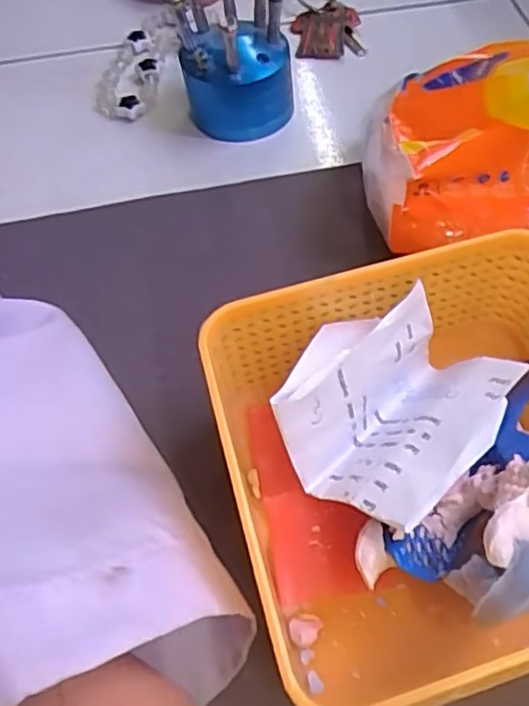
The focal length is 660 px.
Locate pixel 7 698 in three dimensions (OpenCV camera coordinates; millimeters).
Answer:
(-53, 72, 144)

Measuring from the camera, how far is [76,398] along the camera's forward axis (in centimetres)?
24.8

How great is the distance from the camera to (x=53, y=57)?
0.424m

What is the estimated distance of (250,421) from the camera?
0.259 meters

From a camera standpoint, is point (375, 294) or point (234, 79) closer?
point (375, 294)

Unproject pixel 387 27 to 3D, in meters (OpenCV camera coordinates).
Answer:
(0.084, -0.221, 0.436)

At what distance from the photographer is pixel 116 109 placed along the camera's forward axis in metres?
0.384

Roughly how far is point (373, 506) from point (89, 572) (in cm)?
8.3

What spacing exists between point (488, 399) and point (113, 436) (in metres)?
0.134

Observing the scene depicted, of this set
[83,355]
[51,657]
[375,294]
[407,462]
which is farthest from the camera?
[83,355]

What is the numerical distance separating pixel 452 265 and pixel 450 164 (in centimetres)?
6.3

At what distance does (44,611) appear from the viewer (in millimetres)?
165

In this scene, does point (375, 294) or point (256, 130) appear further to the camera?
point (256, 130)

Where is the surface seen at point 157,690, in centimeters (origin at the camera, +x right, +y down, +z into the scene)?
(-2.7, 8.8, 17.6)

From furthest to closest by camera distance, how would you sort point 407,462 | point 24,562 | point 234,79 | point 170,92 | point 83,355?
point 170,92
point 234,79
point 83,355
point 407,462
point 24,562

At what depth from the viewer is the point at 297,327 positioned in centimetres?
24.1

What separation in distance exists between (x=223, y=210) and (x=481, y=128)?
14.6 cm

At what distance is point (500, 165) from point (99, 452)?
8.05 inches

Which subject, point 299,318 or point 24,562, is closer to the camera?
point 24,562

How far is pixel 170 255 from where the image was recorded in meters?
0.391

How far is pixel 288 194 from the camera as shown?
0.355m

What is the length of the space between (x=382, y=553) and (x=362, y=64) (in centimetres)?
32.4

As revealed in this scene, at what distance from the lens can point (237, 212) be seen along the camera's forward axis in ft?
1.185
